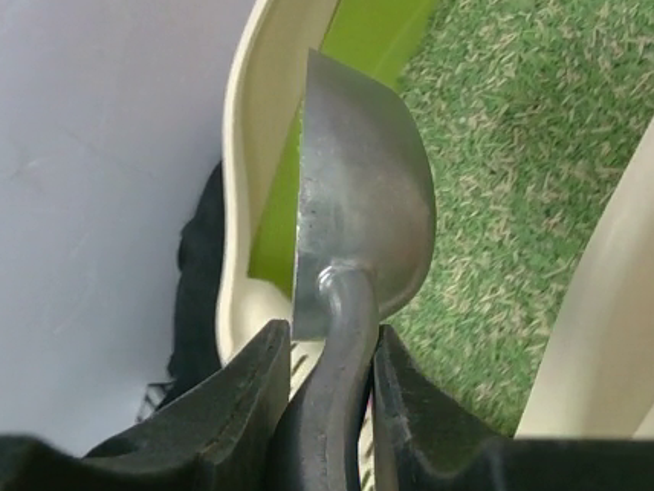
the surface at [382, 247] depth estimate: 150 mm
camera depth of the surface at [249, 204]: 372 mm
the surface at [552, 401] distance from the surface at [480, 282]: 140 mm
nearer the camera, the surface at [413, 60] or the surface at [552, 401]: the surface at [552, 401]
